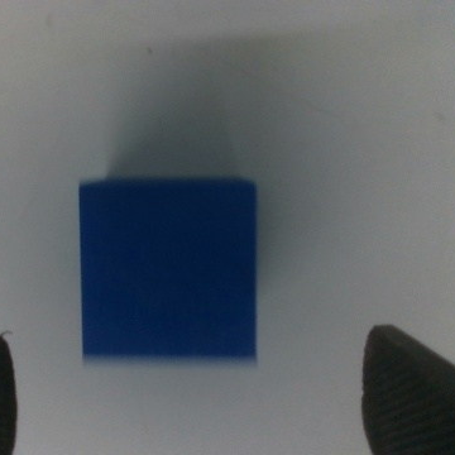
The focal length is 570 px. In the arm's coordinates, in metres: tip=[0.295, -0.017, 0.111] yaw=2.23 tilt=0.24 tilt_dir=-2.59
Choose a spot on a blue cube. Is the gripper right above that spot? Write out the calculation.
Blue cube: pixel (166, 271)
Spot straight below the gripper: (179, 316)
Offset right in the image ≈ -0.003 m
Offset up in the image ≈ 0.014 m
Image right, in the arm's axes = (cos(yaw), sin(yaw)) = (cos(2.23), sin(2.23)) = (-0.612, 0.790)
Image up, in the arm's axes = (-sin(yaw), cos(yaw)) = (-0.790, -0.612)
Move = offset right × image right + offset up × image up = -0.003 × (-0.612, 0.790) + 0.014 × (-0.790, -0.612) = (-0.009, -0.011) m
New position = tip + move = (0.295, -0.017) + (-0.009, -0.011) = (0.286, -0.028) m
Length of the move = √((-0.009)² + (-0.011)²) = 0.014 m
Lined up (within 0.02 m)? 0.014 < 0.02, so yes
